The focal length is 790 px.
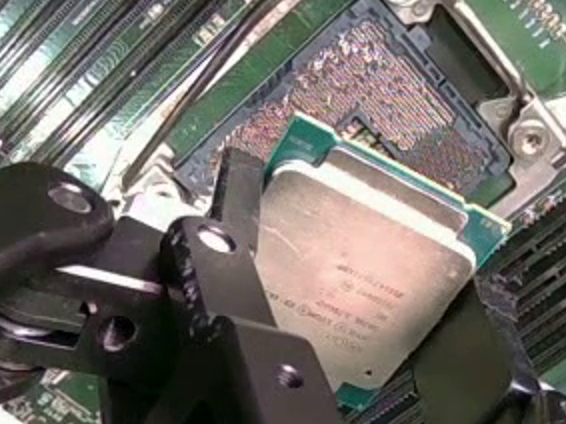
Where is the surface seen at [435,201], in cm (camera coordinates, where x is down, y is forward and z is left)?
(-0.2, 13.9, -2.7)

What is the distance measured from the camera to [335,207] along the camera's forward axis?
13.7 centimetres

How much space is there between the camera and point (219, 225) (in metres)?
0.119

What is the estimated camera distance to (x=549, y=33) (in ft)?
0.567

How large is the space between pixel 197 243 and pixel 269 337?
2.4cm

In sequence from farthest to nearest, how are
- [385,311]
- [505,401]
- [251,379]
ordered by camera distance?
[385,311] → [505,401] → [251,379]

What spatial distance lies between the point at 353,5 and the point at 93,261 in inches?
3.44

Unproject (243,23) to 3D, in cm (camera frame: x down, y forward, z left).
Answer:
(-3.9, 17.0, 0.8)

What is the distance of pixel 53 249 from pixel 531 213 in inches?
5.01

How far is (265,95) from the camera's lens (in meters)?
0.177

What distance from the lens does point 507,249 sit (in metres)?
0.194

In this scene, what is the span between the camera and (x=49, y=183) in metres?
0.109

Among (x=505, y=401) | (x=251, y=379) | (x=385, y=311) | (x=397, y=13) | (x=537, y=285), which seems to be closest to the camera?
(x=251, y=379)

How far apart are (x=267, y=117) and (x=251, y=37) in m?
0.017

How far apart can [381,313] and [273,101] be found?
0.056 metres

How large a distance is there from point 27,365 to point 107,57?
0.084 meters

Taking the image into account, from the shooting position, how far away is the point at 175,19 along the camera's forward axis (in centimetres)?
17.0

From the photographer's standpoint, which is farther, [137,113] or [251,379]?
[137,113]

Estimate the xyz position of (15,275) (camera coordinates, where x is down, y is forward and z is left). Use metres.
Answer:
(0.008, 0.094, 0.032)

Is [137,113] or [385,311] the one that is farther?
[137,113]

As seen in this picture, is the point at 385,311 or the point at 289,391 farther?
the point at 385,311

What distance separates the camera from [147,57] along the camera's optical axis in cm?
17.3

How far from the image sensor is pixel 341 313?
5.84 inches
